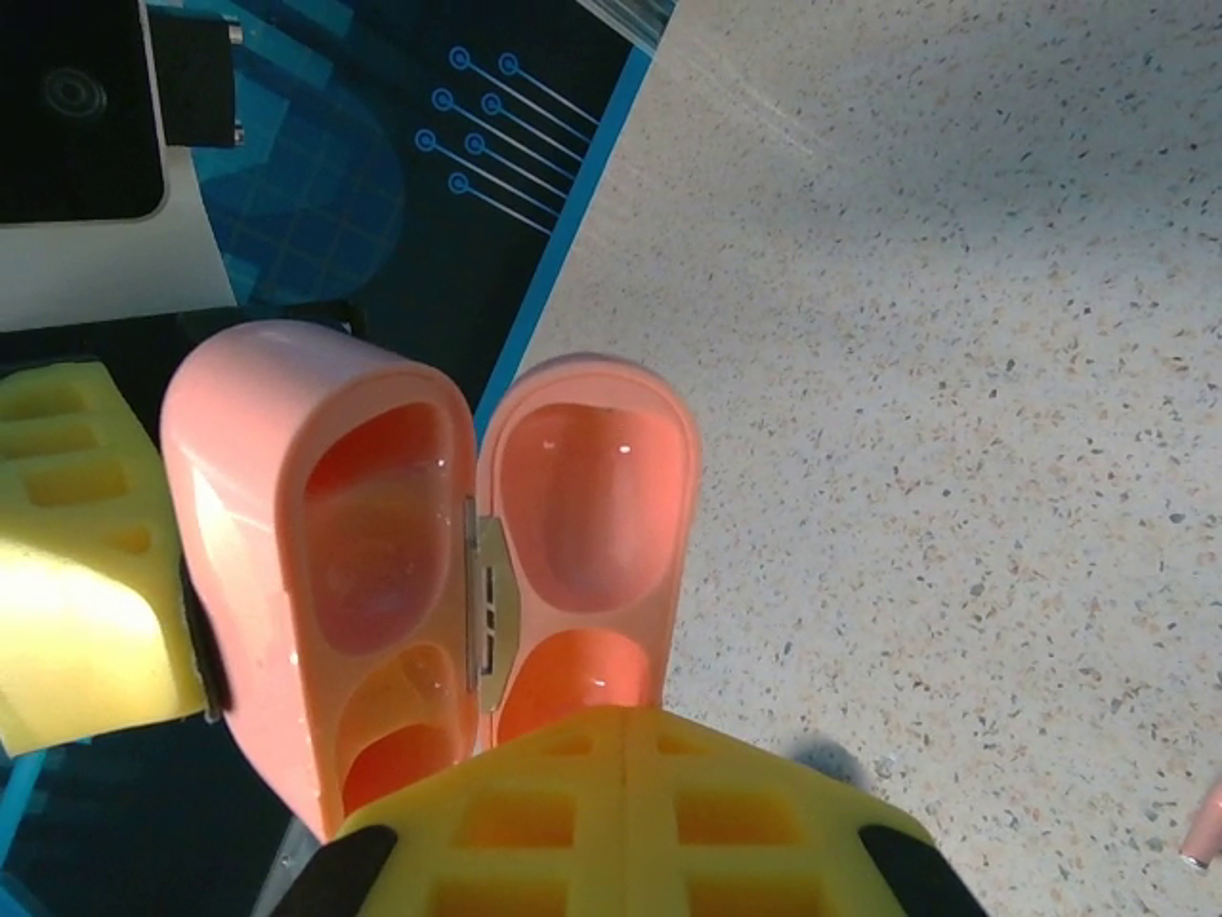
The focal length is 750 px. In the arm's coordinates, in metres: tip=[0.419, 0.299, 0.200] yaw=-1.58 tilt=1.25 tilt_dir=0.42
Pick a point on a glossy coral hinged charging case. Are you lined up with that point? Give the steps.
Glossy coral hinged charging case: at (440, 574)
Going straight down, the gripper lands at: (1190, 848)
Gap right in the image: about -0.004 m
Gap up in the image: about 0.018 m
Image right, in the arm's axes = (cos(yaw), sin(yaw)) = (cos(-1.58), sin(-1.58)) = (-0.009, -1.000)
Image up, in the arm's axes = (-sin(yaw), cos(yaw)) = (1.000, -0.009)
Move = gap right * image right + gap up * image up = -0.004 * (-0.009, -1.000) + 0.018 * (1.000, -0.009) = (0.018, 0.004) m
Target = tip + move = (0.419, 0.299) + (0.018, 0.004) = (0.437, 0.303) m
Distance to move = sqrt(0.018^2 + 0.004^2) = 0.018 m
Lined up (within 0.02 m)? 0.018 < 0.02, so yes
